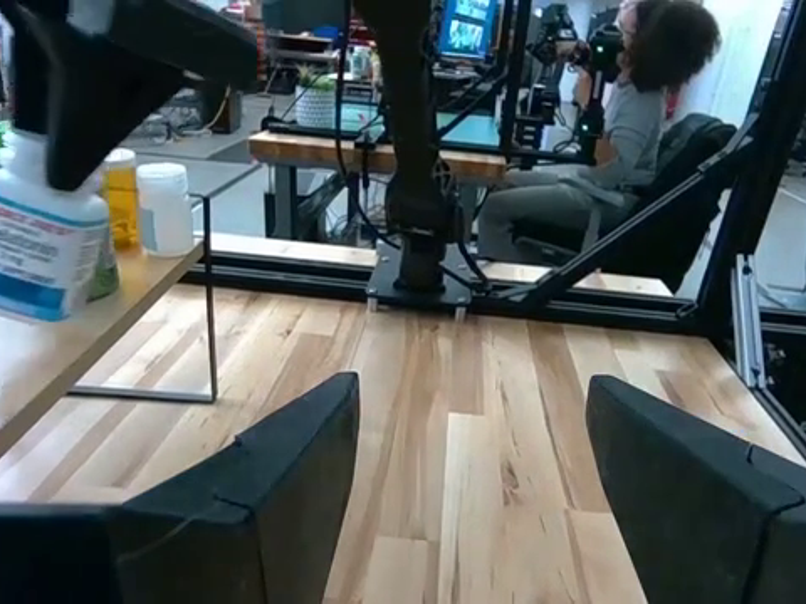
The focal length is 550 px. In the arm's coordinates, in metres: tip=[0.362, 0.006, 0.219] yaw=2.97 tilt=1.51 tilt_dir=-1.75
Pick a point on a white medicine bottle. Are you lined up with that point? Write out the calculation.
White medicine bottle: at (34, 229)
Spot straight below the gripper: below the image
Gap right in the image ≈ -0.194 m
Gap up in the image ≈ 0.149 m
Image right, in the arm's axes = (cos(yaw), sin(yaw)) = (cos(2.97), sin(2.97)) = (-0.985, 0.171)
Image up, in the arm's axes = (-sin(yaw), cos(yaw)) = (-0.171, -0.985)
Move = gap right × image right + gap up × image up = -0.194 × (-0.985, 0.171) + 0.149 × (-0.171, -0.985) = (0.166, -0.180) m
Target = tip + move = (0.362, 0.006) + (0.166, -0.180) = (0.528, -0.174) m
Length of the move = √(0.166² + (-0.180)²) = 0.245 m
Lined up (within 0.02 m)? 0.245 ≥ 0.02, so no
